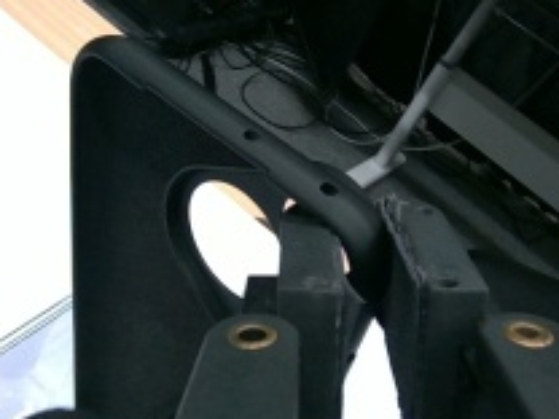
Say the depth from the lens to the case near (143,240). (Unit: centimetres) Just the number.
11.7
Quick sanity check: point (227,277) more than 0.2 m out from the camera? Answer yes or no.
yes
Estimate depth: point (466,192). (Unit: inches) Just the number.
73.0
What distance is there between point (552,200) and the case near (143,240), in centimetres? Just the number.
158.6
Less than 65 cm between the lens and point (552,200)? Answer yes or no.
no
